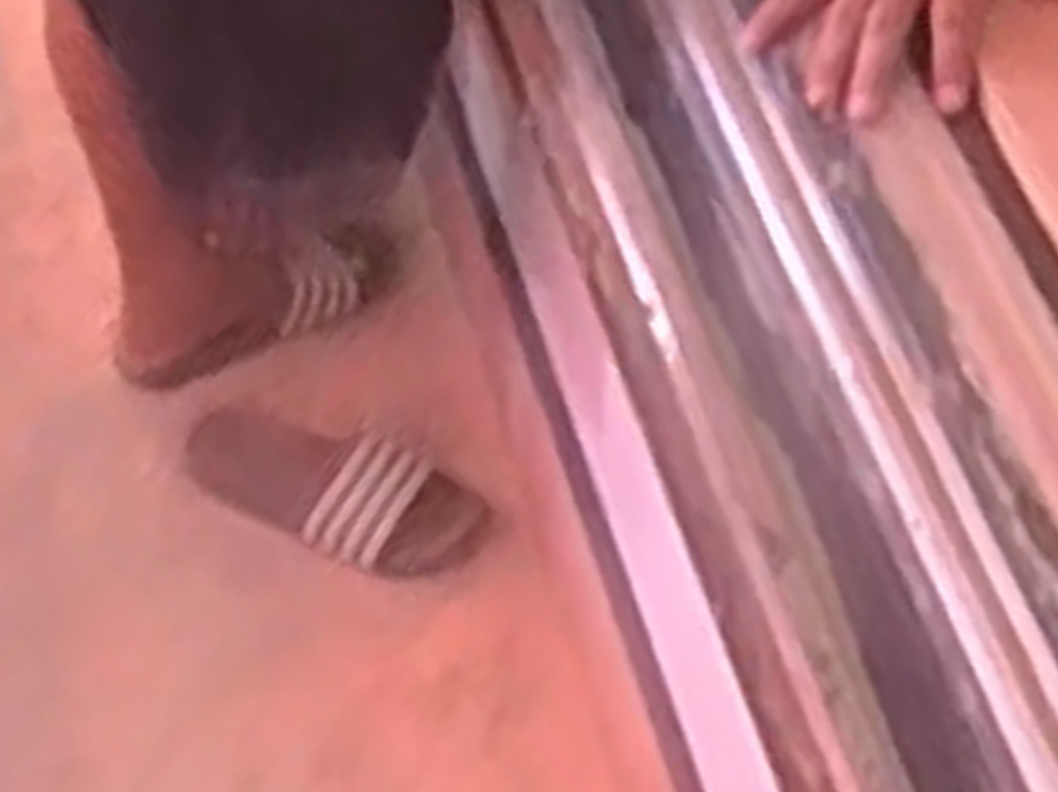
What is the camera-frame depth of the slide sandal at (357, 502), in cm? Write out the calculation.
Opposite edges: (201, 415), (471, 556)
Physical size across the view ≈ 25.2 cm
Size in the image = √((471 - 201)² + (556 - 415)²) = 305 px
Focal length ≈ 2080 px
Distance from the camera = focal length × physical size / size in the image = 2080 × 25.2 / 305 = 171.9 cm
